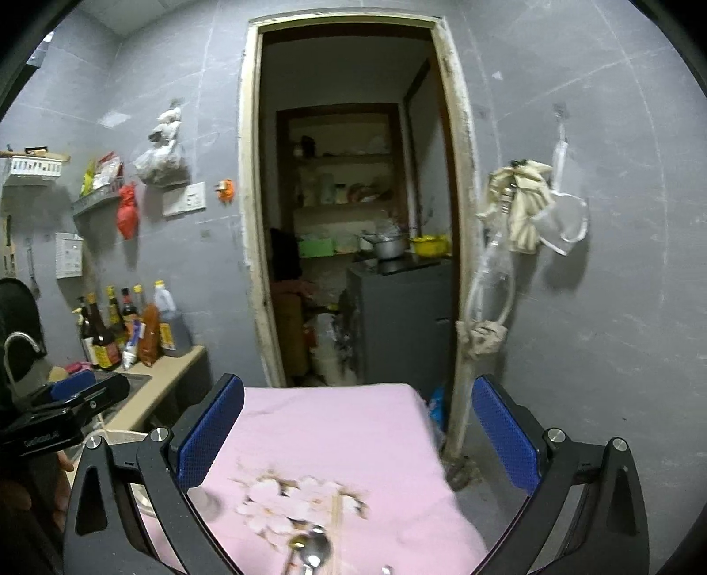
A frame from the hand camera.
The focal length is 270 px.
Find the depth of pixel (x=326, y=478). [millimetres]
Around 348 millimetres.
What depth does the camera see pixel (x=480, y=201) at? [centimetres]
I'd say 76.6 centimetres.
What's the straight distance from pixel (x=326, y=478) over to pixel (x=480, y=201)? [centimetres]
It comes to 84.8 centimetres.
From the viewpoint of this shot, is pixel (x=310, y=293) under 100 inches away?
yep
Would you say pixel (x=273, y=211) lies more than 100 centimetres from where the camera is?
yep
